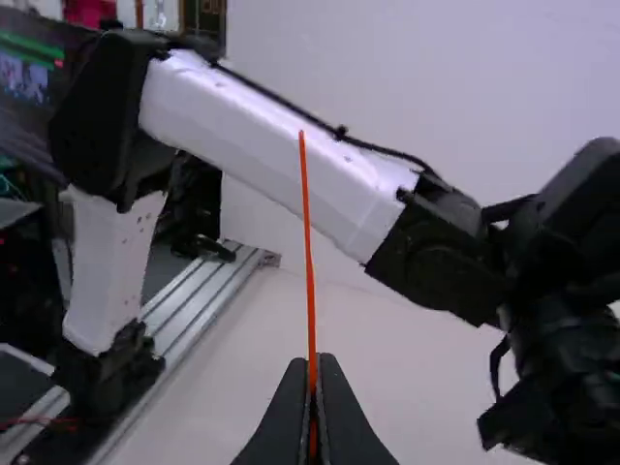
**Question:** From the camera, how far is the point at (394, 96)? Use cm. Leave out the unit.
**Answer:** 68.0

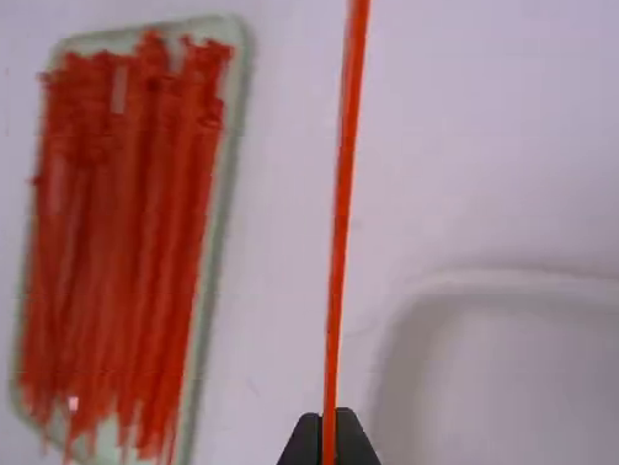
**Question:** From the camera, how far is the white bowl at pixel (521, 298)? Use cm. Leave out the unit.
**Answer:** 21.4

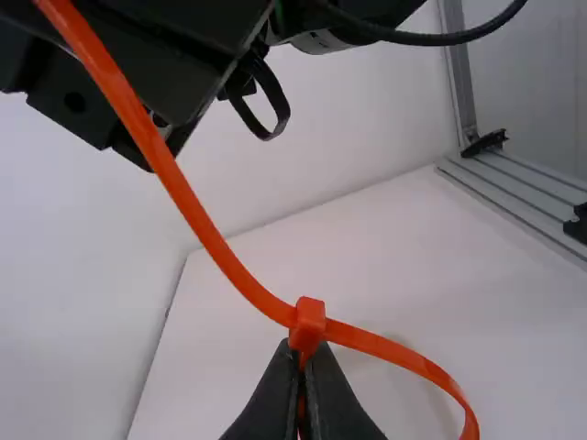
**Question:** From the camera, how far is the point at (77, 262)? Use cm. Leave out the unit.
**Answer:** 55.8

